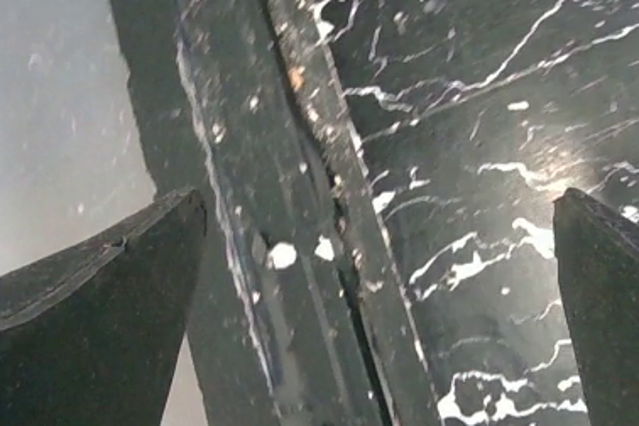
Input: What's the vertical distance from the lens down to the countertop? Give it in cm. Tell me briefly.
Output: The camera is 30.4 centimetres above the countertop.
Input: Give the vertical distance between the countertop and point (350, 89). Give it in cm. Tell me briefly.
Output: Measured up from the countertop, point (350, 89) is at 0.0 centimetres.
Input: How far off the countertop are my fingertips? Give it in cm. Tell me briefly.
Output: To bring its tips level with the countertop, the hand must descend 17.4 centimetres.
